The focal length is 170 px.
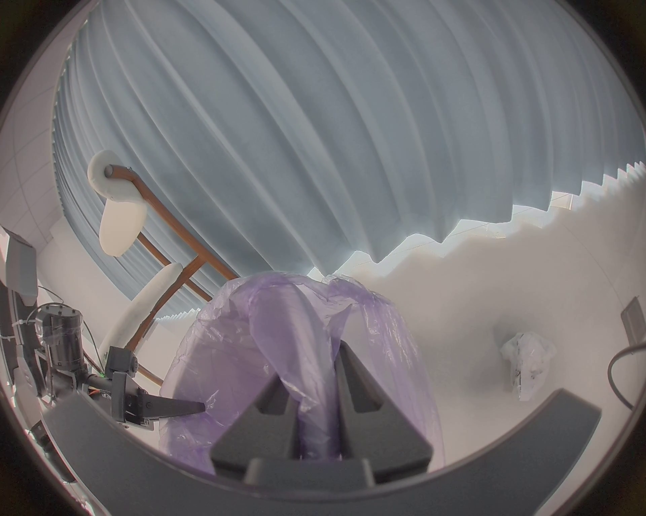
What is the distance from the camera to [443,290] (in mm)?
393

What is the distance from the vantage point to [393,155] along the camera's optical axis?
1.310 ft

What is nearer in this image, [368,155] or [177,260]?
[368,155]

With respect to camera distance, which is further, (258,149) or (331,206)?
(331,206)

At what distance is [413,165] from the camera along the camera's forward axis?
374 mm

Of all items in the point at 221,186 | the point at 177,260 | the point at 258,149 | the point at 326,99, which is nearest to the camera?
the point at 326,99

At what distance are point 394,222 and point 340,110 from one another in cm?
36.1

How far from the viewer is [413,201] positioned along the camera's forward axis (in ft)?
1.525

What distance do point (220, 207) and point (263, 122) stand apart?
0.293 metres

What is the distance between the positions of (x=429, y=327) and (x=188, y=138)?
0.861 metres

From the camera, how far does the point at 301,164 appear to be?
469mm

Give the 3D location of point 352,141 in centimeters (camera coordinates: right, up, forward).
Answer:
(7.6, 29.4, 38.2)

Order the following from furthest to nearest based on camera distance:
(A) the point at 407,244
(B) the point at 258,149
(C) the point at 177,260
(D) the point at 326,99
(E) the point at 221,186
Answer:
1. (C) the point at 177,260
2. (A) the point at 407,244
3. (E) the point at 221,186
4. (B) the point at 258,149
5. (D) the point at 326,99

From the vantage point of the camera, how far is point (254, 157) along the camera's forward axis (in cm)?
40.9

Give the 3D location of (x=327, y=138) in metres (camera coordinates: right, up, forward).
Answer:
(0.013, 0.280, 0.356)

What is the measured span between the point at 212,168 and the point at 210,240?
0.292 meters

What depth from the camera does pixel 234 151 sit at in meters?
0.383

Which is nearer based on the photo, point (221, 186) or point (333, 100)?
point (333, 100)

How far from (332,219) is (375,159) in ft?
0.770

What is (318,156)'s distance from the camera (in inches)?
14.86

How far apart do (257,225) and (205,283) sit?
0.457 m

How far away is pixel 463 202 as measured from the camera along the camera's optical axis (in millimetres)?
435

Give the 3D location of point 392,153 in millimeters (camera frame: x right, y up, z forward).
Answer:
(186, 279, 396)
